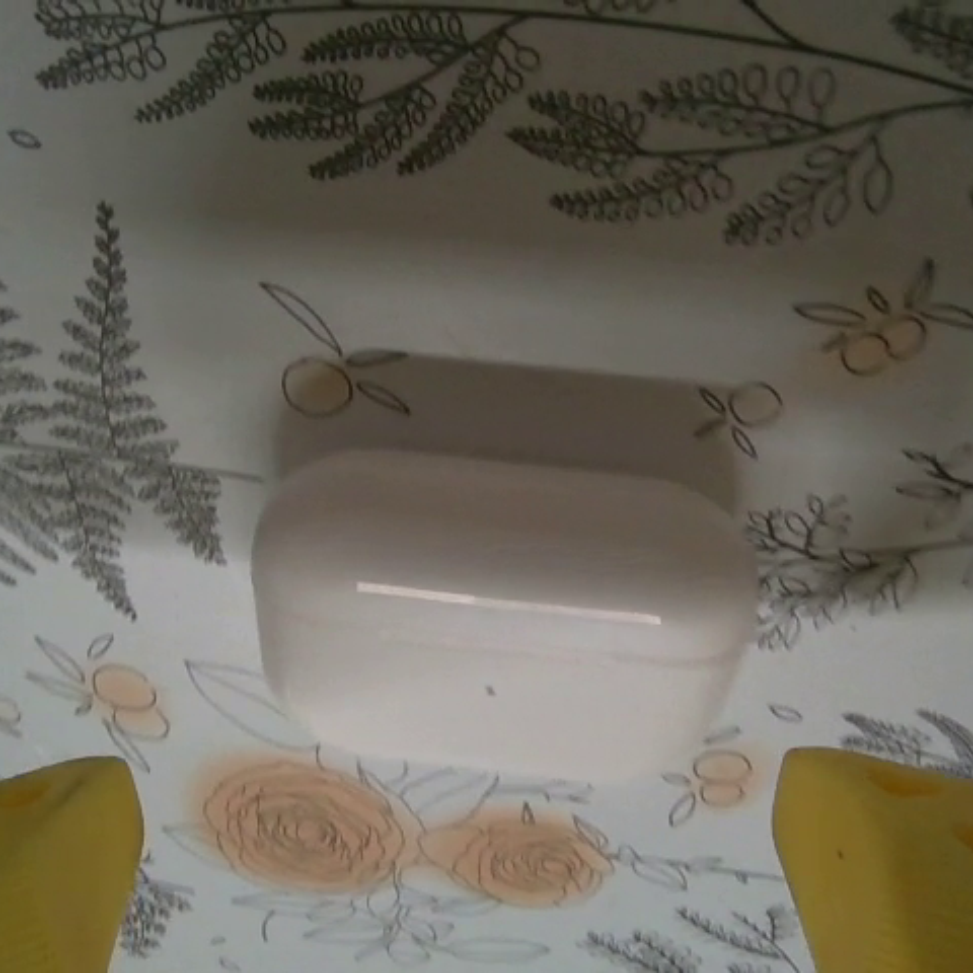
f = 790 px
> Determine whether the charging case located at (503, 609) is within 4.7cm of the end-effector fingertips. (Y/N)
Y
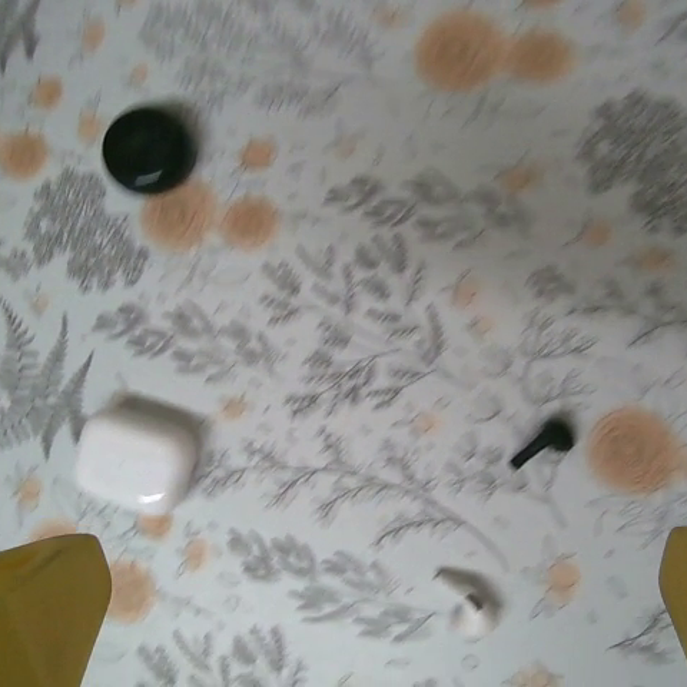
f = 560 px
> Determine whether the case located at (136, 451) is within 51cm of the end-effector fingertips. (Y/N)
Y
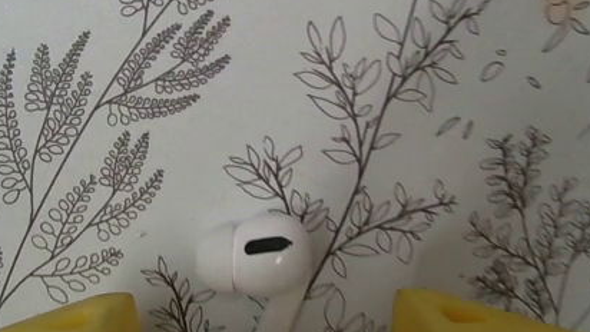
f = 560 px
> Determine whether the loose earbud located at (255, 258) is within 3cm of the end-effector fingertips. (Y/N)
Y
